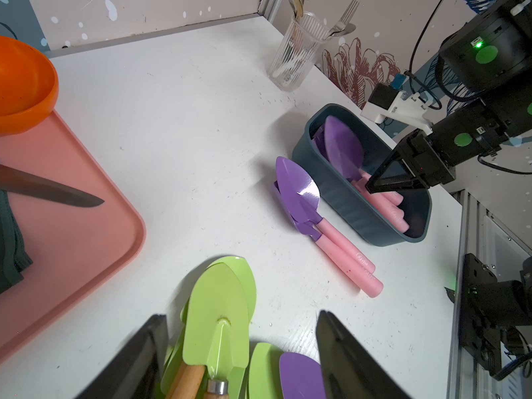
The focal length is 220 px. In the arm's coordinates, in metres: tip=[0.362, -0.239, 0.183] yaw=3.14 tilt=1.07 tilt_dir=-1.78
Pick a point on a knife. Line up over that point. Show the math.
Knife: pixel (41, 188)
Going straight down, the gripper lands at: (190, 335)
Gap right in the image ≈ -0.169 m
Gap up in the image ≈ 0.123 m
Image right, in the arm's axes = (cos(yaw), sin(yaw)) = (cos(3.14), sin(3.14)) = (-1.000, 0.002)
Image up, in the arm's axes = (-sin(yaw), cos(yaw)) = (-0.002, -1.000)
Move = gap right × image right + gap up × image up = -0.169 × (-1.000, 0.002) + 0.123 × (-0.002, -1.000) = (0.169, -0.123) m
Target = tip + move = (0.362, -0.239) + (0.169, -0.123) = (0.531, -0.362) m
Length of the move = √(0.169² + (-0.123)²) = 0.209 m
Lined up before the move (within 0.02 m)? 0.209 ≥ 0.02, so no
